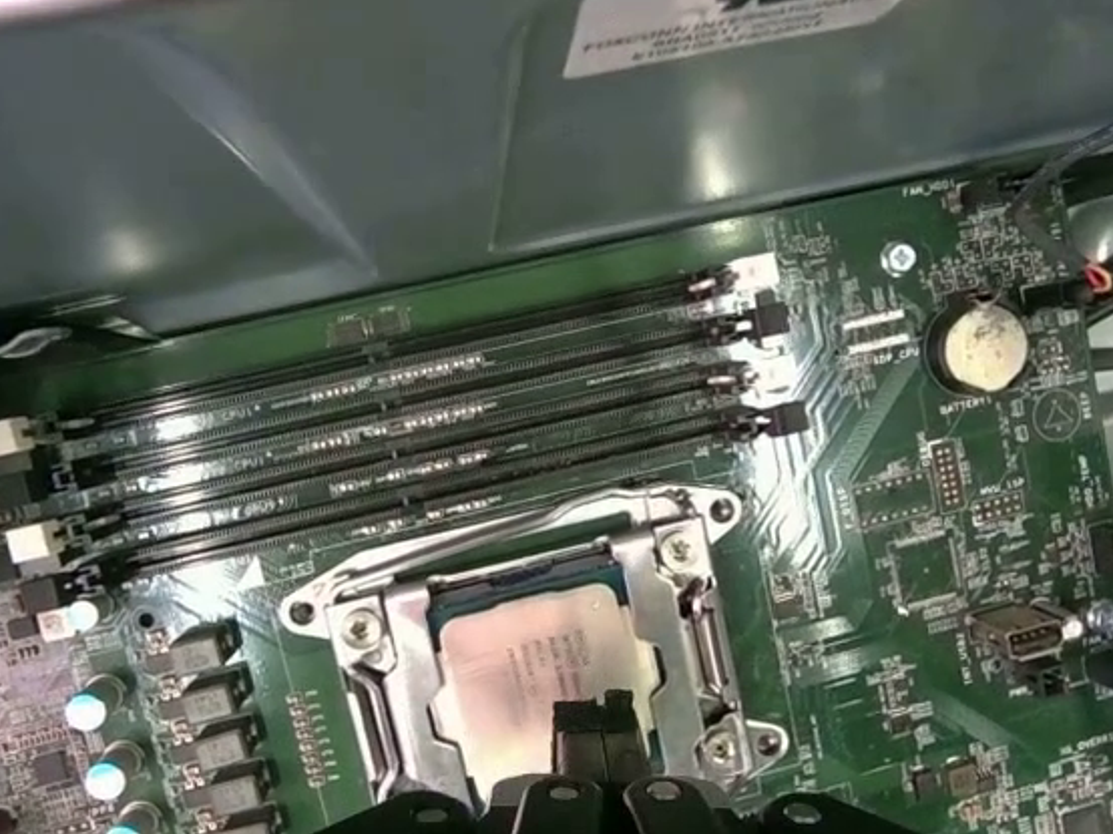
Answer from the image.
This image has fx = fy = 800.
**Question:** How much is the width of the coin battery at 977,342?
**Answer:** 2.3 cm.

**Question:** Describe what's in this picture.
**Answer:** A gripper is positioned over a processor held in a metal socket frame on a green circuit board, with long slots and a coin cell nearby and a grey metal panel behind.

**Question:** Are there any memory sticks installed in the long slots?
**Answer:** No, the long slots are all empty.

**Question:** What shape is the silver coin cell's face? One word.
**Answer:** Round

